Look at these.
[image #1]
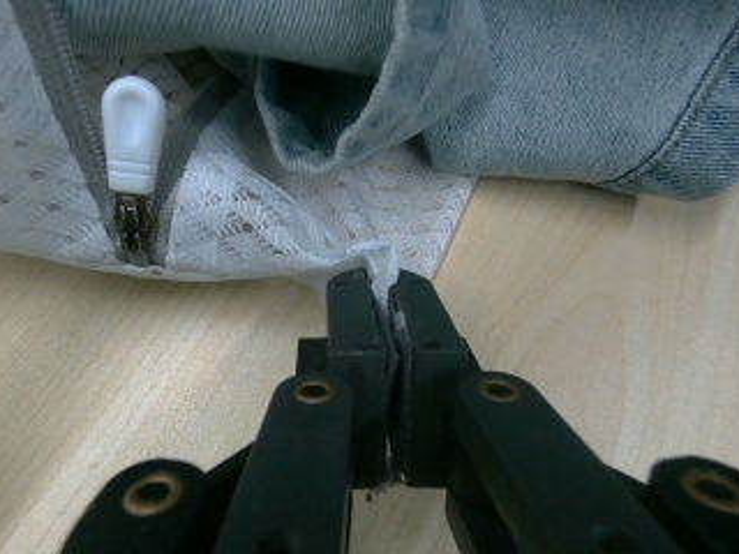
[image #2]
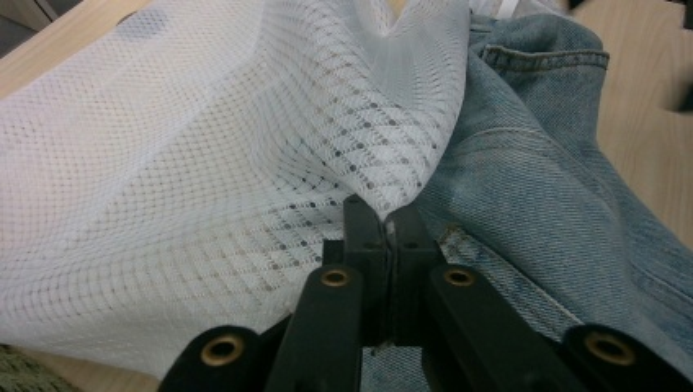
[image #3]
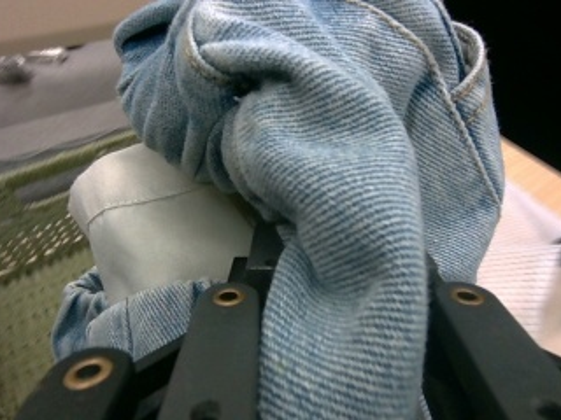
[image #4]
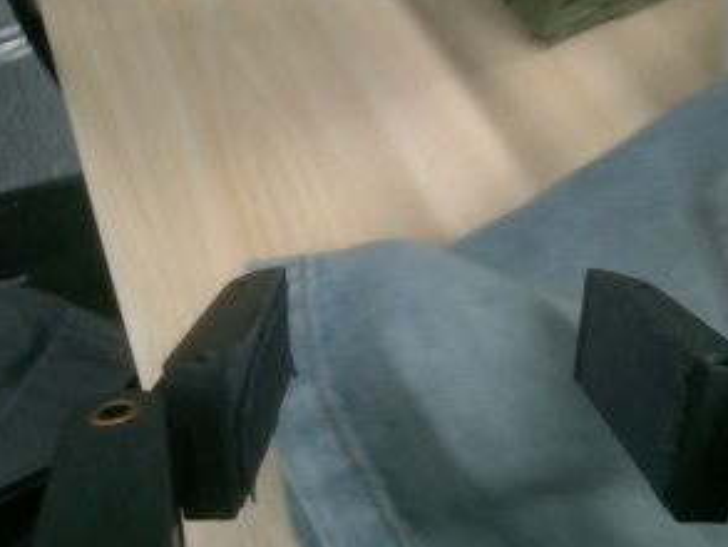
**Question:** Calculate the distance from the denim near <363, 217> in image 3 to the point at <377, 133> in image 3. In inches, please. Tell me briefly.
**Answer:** About 0.8 inches, straight-line.

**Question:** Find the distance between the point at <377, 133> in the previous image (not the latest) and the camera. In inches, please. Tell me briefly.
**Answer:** Roughly 3.1 inches from the viewpoint.

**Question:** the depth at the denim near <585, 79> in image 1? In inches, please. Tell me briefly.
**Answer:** Approximately 4.6 inches.

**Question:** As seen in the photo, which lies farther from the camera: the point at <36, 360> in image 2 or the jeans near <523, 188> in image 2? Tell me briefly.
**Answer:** The point at <36, 360> in image 2.

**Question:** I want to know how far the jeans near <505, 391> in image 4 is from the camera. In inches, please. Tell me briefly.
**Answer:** Maybe 6.1 inches.

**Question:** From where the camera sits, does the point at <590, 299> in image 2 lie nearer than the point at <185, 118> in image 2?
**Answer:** Yep.

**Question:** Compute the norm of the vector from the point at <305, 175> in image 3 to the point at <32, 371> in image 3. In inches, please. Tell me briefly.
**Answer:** Somewhere around 14.2 inches.

